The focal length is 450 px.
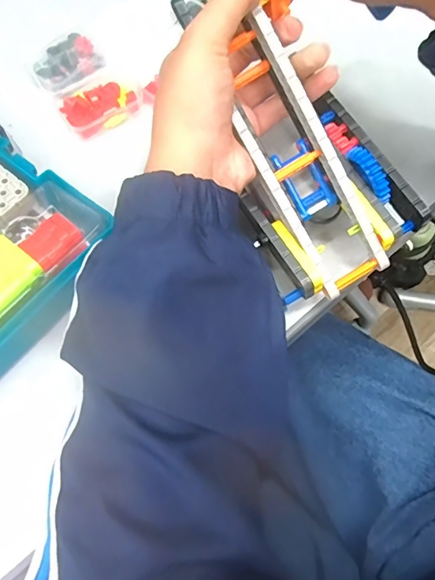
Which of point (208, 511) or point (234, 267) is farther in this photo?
point (234, 267)

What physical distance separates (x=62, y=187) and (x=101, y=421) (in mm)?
158

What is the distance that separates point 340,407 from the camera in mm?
390

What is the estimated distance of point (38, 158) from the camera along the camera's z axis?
34.7 cm

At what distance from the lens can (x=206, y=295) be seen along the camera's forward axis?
21.3 cm

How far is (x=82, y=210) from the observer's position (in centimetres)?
27.6

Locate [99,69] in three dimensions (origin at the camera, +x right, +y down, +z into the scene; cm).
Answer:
(-9.8, -18.4, 37.4)

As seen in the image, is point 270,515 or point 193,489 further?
point 270,515

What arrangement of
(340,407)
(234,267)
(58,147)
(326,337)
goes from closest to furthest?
(234,267)
(58,147)
(340,407)
(326,337)

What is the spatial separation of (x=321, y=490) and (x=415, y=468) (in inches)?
3.39

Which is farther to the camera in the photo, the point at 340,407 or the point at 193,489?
the point at 340,407

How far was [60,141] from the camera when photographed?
0.355 m

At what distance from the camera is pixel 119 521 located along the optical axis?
184mm

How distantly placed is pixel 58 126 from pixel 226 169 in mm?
191

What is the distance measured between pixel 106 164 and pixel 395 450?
12.60 inches

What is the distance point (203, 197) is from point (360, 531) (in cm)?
32.0

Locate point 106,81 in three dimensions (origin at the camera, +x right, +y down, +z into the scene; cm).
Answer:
(-9.1, -17.2, 37.0)

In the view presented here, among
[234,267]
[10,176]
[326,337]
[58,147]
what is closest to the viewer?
[234,267]

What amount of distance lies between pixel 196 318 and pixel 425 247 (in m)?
0.687

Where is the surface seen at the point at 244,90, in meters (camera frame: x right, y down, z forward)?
(0.017, -0.124, 0.277)

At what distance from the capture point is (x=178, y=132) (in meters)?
0.226

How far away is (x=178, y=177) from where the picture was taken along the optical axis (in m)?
0.220

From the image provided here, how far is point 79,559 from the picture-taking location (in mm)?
182
